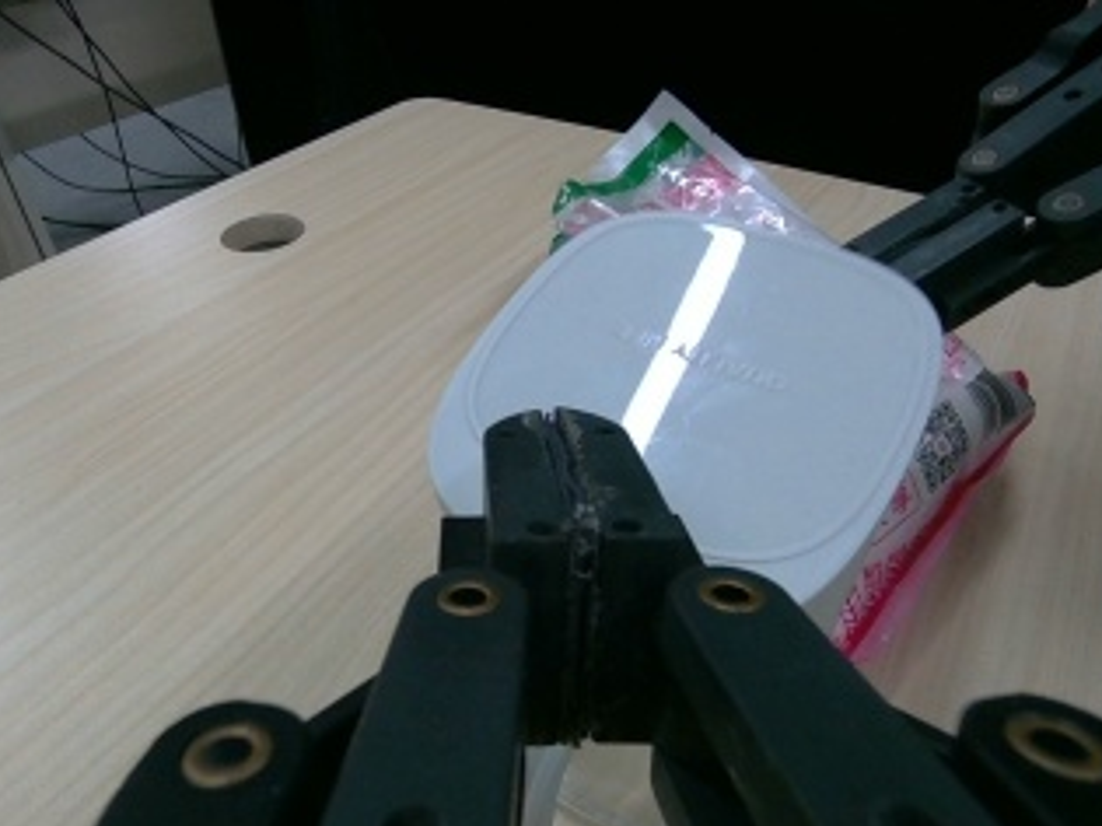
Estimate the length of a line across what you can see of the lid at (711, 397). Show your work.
Actual span ≈ 7.7 cm
Opposite edges: (482, 337), (911, 449)
Span in pixels = sqrt((911 - 482)^2 + (449 - 337)^2) = 443 px
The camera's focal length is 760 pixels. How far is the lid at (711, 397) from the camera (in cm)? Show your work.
Depth = focal length * actual span / span in pixels = 760 * 7.7 / 443 = 13.2 cm
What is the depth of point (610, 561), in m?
0.078
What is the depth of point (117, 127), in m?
1.627
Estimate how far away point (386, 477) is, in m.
0.287
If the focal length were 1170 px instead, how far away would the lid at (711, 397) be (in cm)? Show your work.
Depth = focal length * actual span / span in pixels = 1170 * 7.7 / 443 = 20.3 cm
